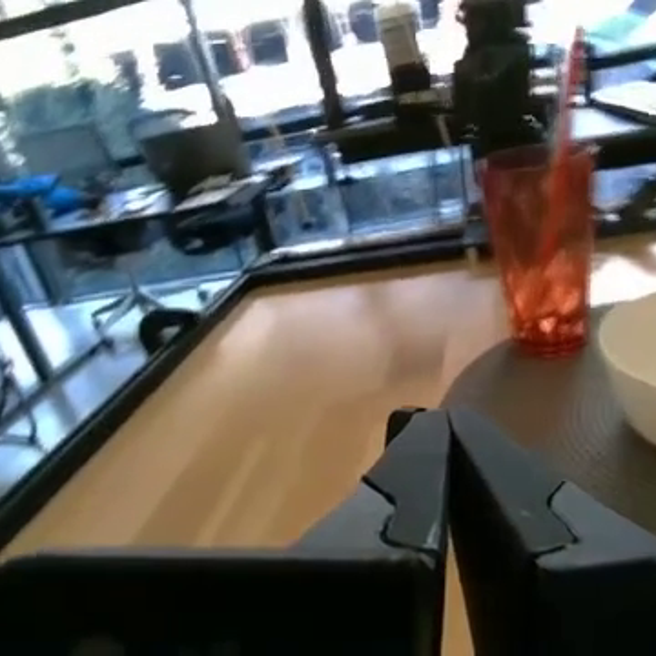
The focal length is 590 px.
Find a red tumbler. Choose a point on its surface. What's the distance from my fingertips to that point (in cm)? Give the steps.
Where the fingertips would meet: pixel (446, 436), depth ≈ 11.0 cm
Red tumbler: pixel (538, 215), depth ≈ 43.3 cm
Forward = object depth - fingertip depth = 43.3 - 11.0 = 32.3 cm
Right of the fingertips ≈ 9.7 cm
Down from the fingertips ≈ -10.5 cm
Distance = √(forward² + right² + down²) = √(32.3² + 9.7² + (-10.5)²) = 35.3 cm
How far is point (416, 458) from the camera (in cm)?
8.0
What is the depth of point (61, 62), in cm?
314.5
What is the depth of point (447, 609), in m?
0.29
